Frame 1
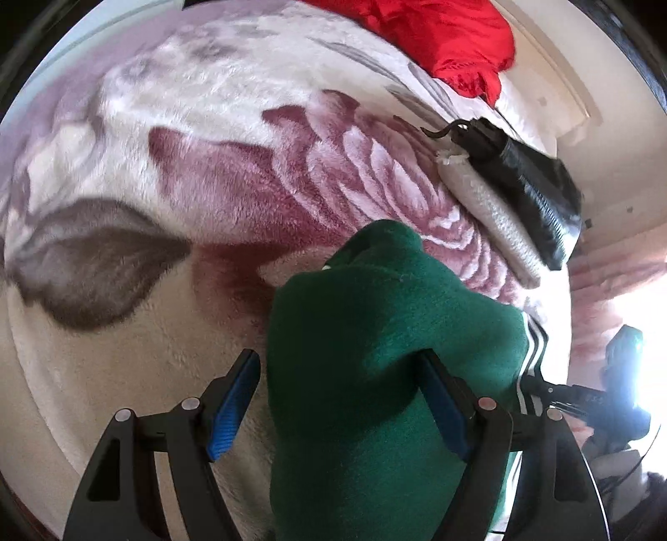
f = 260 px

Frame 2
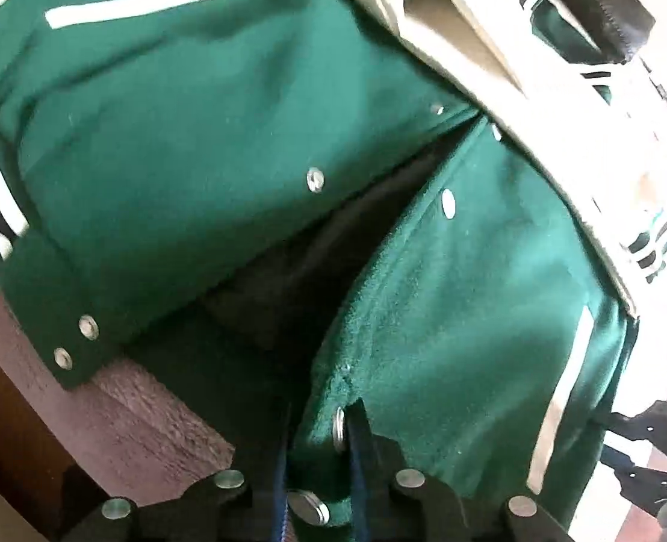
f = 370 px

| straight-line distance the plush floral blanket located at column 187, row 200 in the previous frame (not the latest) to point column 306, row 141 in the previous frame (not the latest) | 132 mm |
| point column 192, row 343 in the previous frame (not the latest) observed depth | 149 mm |
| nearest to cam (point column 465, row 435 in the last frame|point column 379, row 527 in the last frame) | point column 379, row 527 in the last frame |
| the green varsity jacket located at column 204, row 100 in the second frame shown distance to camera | 132 mm |
